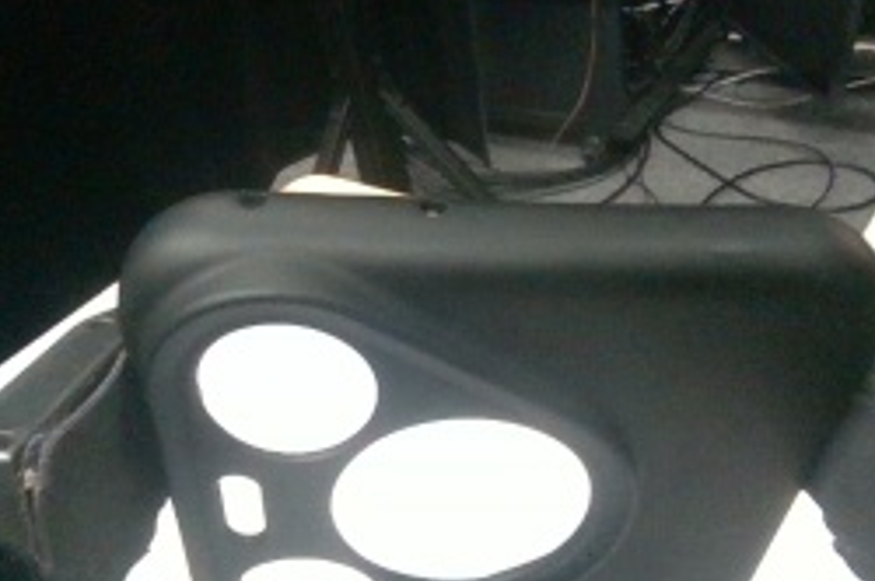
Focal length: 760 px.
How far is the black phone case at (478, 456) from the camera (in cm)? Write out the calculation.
Real size ≈ 7.0 cm
Endpoints: (166, 456), (817, 456)
Size in pixels = 817 − 166 = 651 px
Distance from the camera = focal length × real size ÷ size in pixels = 760 × 7.0 ÷ 651 = 8.2 cm
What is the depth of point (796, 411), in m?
0.079
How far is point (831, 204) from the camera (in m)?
1.463
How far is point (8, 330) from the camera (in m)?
1.140
